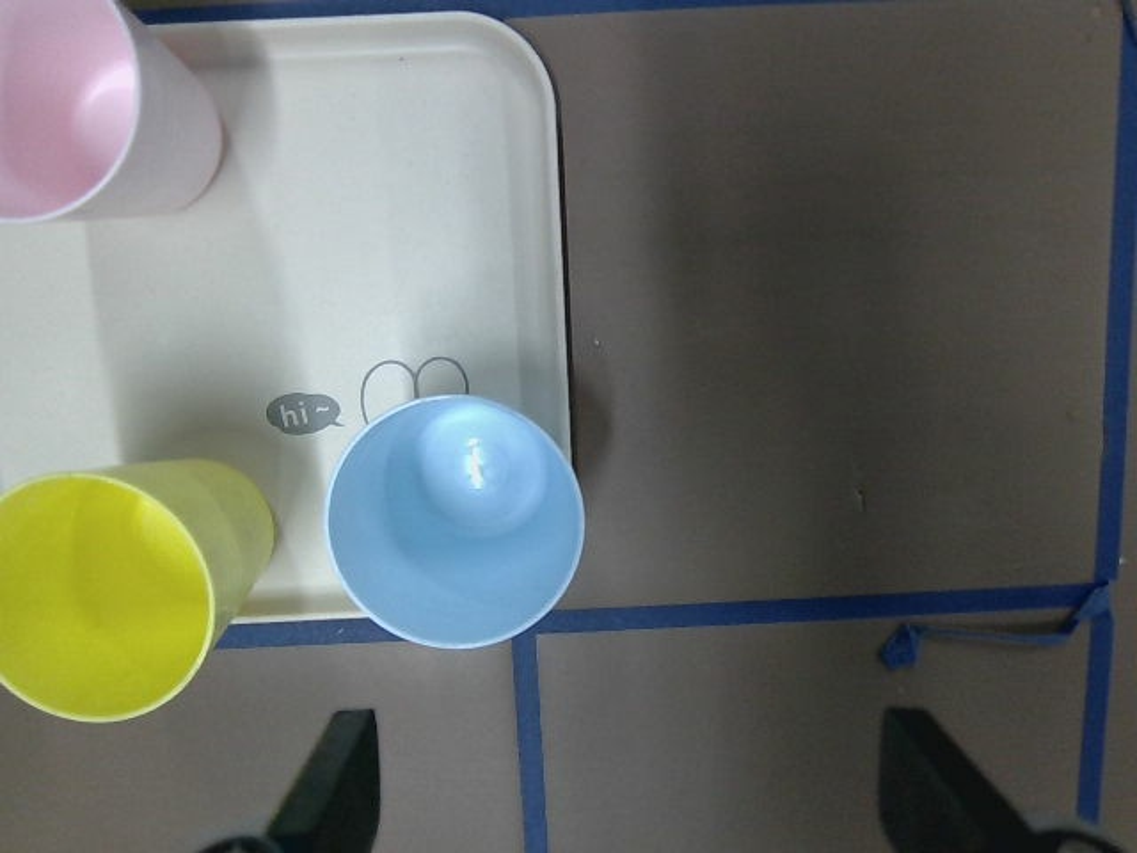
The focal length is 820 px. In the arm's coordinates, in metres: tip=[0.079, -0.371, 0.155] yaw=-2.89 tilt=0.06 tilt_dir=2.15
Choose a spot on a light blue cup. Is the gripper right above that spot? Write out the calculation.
Light blue cup: at (459, 519)
Spot straight below the gripper: (597, 513)
Offset right in the picture ≈ -0.051 m
Offset up in the picture ≈ 0.003 m
Picture right, in the arm's axes = (cos(yaw), sin(yaw)) = (cos(-2.89), sin(-2.89)) = (-0.969, -0.249)
Picture up, in the arm's axes = (-sin(yaw), cos(yaw)) = (0.249, -0.969)
Move = offset right × picture right + offset up × picture up = -0.051 × (-0.969, -0.249) + 0.003 × (0.249, -0.969) = (0.050, 0.010) m
Goal = tip + move = (0.079, -0.371) + (0.050, 0.010) = (0.129, -0.361) m
Distance to move = √(0.050² + 0.010²) = 0.051 m
Lined up (within 0.02 m)? 0.051 ≥ 0.02, so no
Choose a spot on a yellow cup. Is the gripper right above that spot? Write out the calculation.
Yellow cup: at (116, 587)
Spot straight below the gripper: (597, 513)
Offset right in the picture ≈ -0.166 m
Offset up in the picture ≈ -0.013 m
Picture right, in the arm's axes = (cos(yaw), sin(yaw)) = (cos(-2.89), sin(-2.89)) = (-0.969, -0.249)
Picture up, in the arm's axes = (-sin(yaw), cos(yaw)) = (0.249, -0.969)
Move = offset right × picture right + offset up × picture up = -0.166 × (-0.969, -0.249) + (-0.013) × (0.249, -0.969) = (0.158, 0.054) m
Goal = tip + move = (0.079, -0.371) + (0.158, 0.054) = (0.237, -0.317) m
Distance to move = √(0.158² + 0.054²) = 0.167 m
Lined up (within 0.02 m)? 0.167 ≥ 0.02, so no
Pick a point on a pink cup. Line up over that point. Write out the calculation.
Pink cup: at (89, 105)
Spot straight below the gripper: (597, 513)
Offset right in the picture ≈ -0.170 m
Offset up in the picture ≈ 0.147 m
Picture right, in the arm's axes = (cos(yaw), sin(yaw)) = (cos(-2.89), sin(-2.89)) = (-0.969, -0.249)
Picture up, in the arm's axes = (-sin(yaw), cos(yaw)) = (0.249, -0.969)
Move = offset right × picture right + offset up × picture up = -0.170 × (-0.969, -0.249) + 0.147 × (0.249, -0.969) = (0.201, -0.100) m
Goal = tip + move = (0.079, -0.371) + (0.201, -0.100) = (0.280, -0.471) m
Distance to move = √(0.201² + (-0.100)²) = 0.225 m
Lined up to begin with (within 0.02 m)? 0.225 ≥ 0.02, so no
